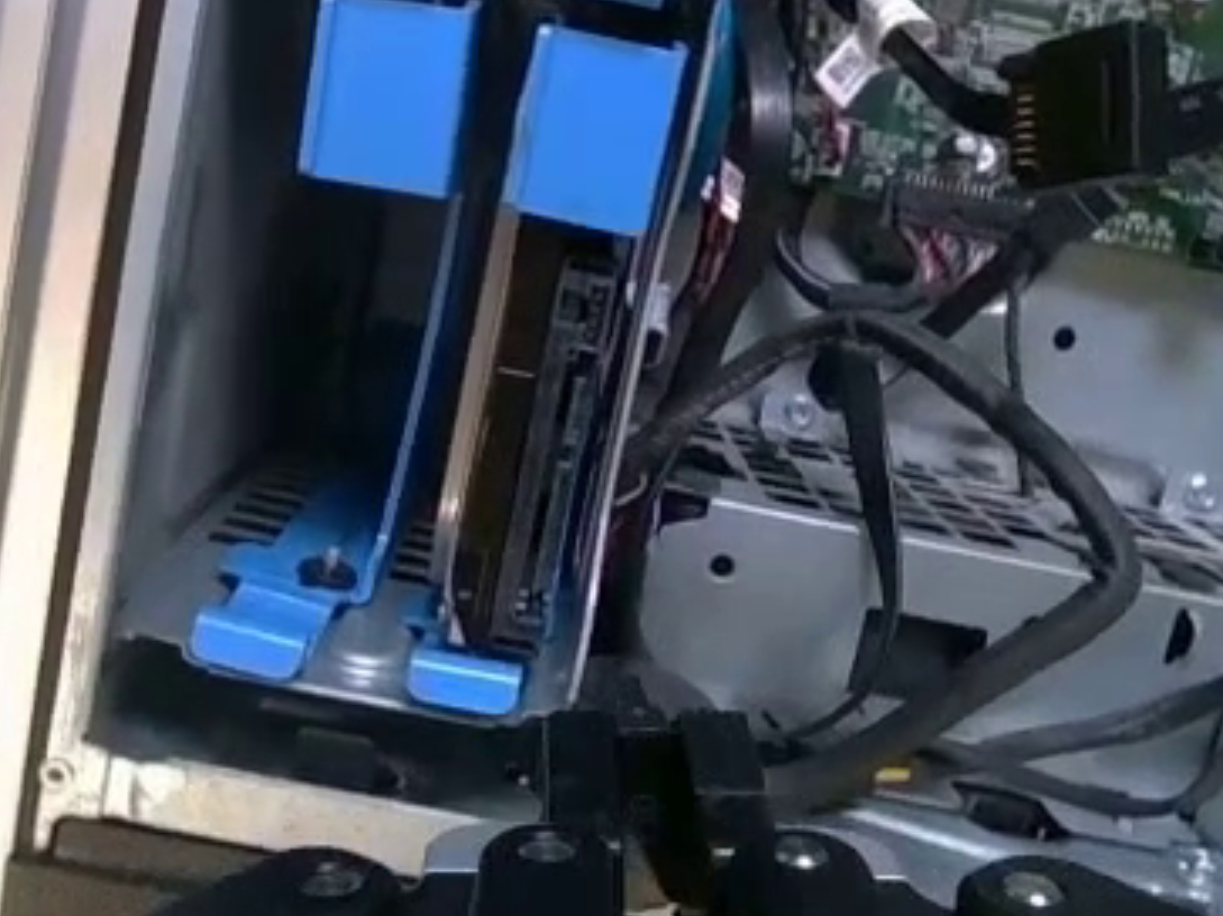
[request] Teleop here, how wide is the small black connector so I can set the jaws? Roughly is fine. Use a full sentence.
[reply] A grasp on the small black connector requires a jaw opening of about 14 mm.
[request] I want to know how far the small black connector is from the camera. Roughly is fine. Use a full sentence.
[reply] From the viewpoint of this photo, the small black connector is 119 mm away.
